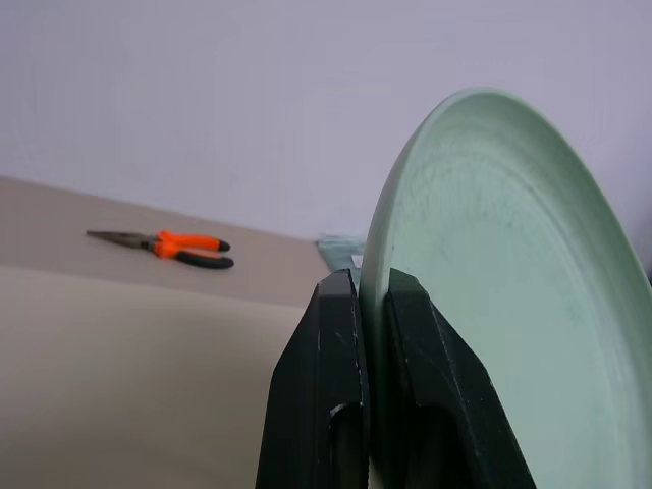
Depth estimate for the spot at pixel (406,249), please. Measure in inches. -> 4.9 inches.
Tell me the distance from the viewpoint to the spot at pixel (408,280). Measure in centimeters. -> 8.2 centimeters.
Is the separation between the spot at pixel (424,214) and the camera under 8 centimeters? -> Nope.
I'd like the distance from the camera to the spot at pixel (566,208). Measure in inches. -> 7.7 inches.
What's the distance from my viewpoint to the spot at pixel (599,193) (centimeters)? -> 19.5 centimeters.
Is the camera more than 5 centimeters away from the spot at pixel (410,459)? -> Yep.
